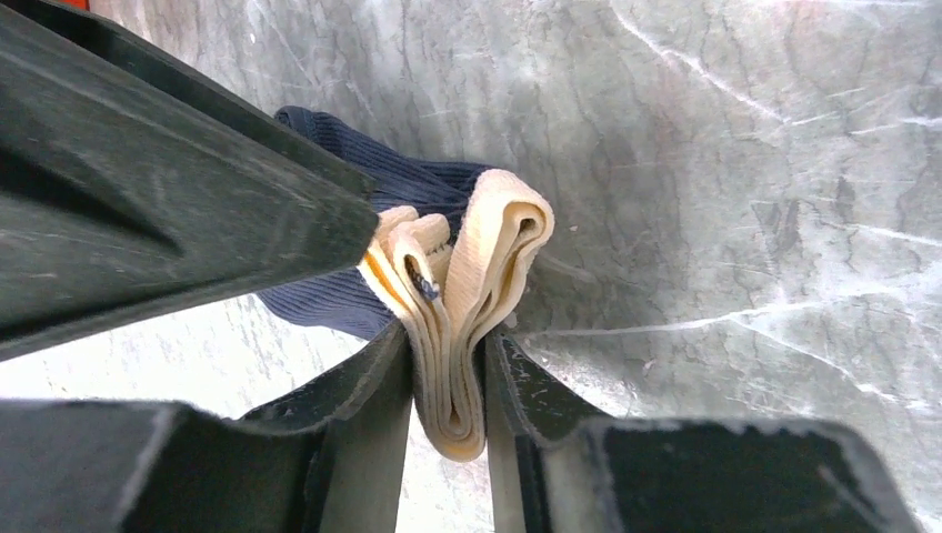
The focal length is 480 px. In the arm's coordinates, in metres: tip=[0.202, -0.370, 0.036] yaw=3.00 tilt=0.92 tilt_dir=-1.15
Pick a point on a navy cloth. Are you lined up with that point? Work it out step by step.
Navy cloth: at (331, 300)
Spot straight below the gripper: (488, 312)
Error right in the picture ~ -0.062 m
Error up in the picture ~ -0.002 m
Picture right, in the arm's axes = (cos(yaw), sin(yaw)) = (cos(3.00), sin(3.00)) = (-0.990, 0.141)
Picture up, in the arm's axes = (-sin(yaw), cos(yaw)) = (-0.141, -0.990)
Move = error right * picture right + error up * picture up = -0.062 * (-0.990, 0.141) + (-0.002) * (-0.141, -0.990) = (0.062, -0.007) m
Target = tip + move = (0.202, -0.370) + (0.062, -0.007) = (0.264, -0.377) m
Distance to move = sqrt(0.062**2 + (-0.007)**2) = 0.062 m
Lined up (within 0.02 m)? 0.062 >= 0.02, so no
